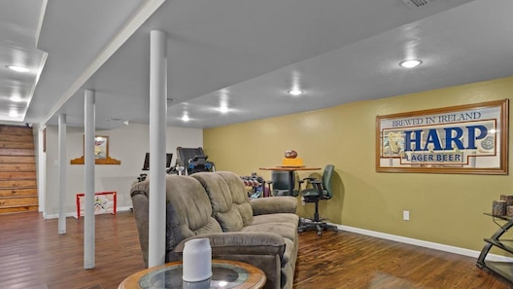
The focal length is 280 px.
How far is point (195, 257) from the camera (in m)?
1.49
